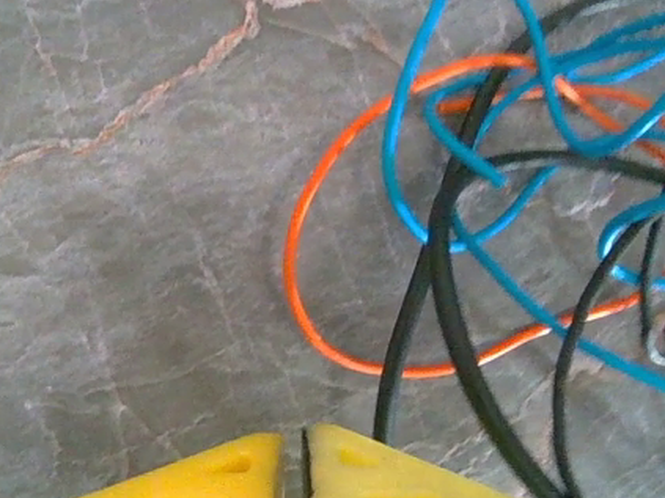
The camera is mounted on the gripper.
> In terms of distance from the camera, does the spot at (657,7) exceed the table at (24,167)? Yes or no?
yes
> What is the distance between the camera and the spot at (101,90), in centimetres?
10.2 centimetres
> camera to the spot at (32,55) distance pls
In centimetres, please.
9.9 centimetres
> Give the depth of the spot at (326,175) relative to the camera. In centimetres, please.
11.3 centimetres
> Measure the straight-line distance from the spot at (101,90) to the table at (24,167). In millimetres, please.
18 millimetres
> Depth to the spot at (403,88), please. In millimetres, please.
114 millimetres
